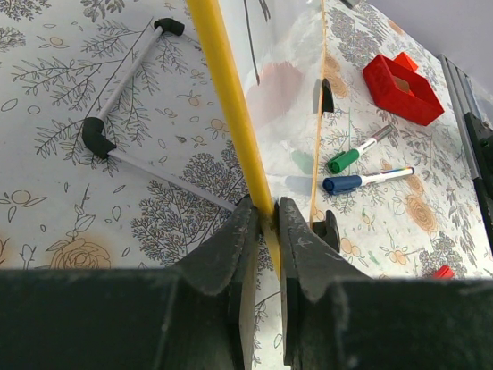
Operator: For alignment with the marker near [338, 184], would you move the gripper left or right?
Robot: right
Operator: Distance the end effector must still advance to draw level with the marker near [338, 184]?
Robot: 0.103 m
